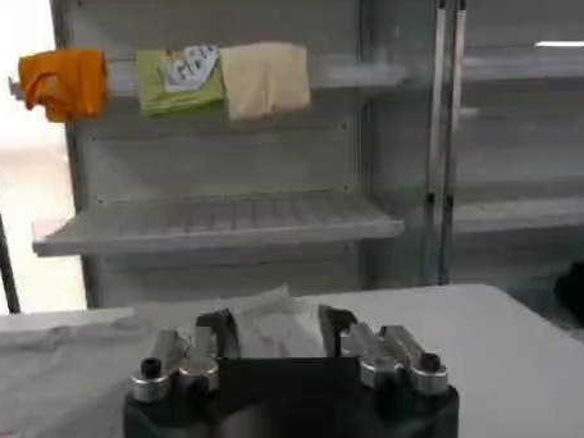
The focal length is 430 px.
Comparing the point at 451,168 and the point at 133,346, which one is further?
the point at 451,168

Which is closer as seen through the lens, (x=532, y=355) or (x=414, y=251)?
(x=532, y=355)

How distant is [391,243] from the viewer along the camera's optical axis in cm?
119.4

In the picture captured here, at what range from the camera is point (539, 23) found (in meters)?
1.410

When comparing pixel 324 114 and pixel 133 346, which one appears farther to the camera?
pixel 324 114

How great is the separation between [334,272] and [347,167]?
35.0 centimetres

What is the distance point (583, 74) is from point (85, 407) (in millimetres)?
1264

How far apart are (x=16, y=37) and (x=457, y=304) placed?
1.601 meters

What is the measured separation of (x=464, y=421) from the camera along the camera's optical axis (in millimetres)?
301

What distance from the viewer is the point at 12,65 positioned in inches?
55.06

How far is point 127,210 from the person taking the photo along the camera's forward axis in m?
1.243

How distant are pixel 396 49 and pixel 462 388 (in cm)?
94.2

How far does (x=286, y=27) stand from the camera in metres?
1.316

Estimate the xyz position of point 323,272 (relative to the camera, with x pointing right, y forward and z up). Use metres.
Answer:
(0.102, 1.428, -0.179)

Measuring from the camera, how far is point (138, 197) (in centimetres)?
134.6

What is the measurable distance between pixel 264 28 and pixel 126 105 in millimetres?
508

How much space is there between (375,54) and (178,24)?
59.6 cm

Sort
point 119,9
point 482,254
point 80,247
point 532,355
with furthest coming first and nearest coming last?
1. point 482,254
2. point 119,9
3. point 80,247
4. point 532,355

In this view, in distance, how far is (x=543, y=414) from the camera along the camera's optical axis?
30.6cm

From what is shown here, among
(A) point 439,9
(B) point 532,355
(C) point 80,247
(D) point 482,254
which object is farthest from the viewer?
(D) point 482,254

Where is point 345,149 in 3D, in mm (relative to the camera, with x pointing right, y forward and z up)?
(168, 1388, 223)

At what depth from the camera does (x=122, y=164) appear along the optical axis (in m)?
1.317

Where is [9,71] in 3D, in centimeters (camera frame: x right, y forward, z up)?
(-97.1, 140.3, 50.8)
